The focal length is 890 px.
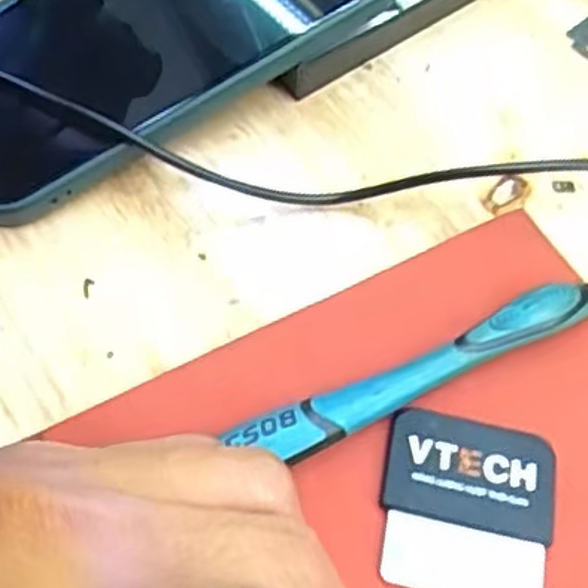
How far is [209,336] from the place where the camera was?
9.71 inches

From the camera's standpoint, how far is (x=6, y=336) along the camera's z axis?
0.245 m

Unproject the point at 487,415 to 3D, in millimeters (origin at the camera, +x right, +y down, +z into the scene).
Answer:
(48, 30, 231)

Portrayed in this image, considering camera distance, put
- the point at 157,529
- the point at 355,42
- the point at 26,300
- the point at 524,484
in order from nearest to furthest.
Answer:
the point at 157,529, the point at 524,484, the point at 26,300, the point at 355,42

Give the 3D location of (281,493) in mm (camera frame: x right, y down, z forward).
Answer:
(-3, 39, 179)

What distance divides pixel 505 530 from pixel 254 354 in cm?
7.4

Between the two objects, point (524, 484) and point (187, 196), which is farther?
point (187, 196)

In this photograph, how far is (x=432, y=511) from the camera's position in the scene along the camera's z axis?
0.219 m

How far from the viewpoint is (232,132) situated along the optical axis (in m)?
0.279

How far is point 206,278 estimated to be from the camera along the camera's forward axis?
0.841 feet

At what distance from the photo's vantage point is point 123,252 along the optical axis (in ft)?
0.844

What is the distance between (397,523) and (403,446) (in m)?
0.018

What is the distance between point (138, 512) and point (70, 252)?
11.6 cm

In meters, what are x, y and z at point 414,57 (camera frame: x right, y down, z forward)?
(0.040, -0.079, 0.295)

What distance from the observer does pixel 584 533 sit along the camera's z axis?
8.64 inches

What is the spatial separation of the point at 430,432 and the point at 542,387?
0.032m

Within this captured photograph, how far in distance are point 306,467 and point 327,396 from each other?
18 millimetres

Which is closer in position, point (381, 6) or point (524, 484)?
point (524, 484)

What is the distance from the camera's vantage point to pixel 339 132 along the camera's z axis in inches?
11.27

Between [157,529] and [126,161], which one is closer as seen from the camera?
[157,529]

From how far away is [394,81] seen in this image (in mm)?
293

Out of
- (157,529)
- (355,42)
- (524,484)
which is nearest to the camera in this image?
(157,529)

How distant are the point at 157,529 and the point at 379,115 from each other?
6.79 inches
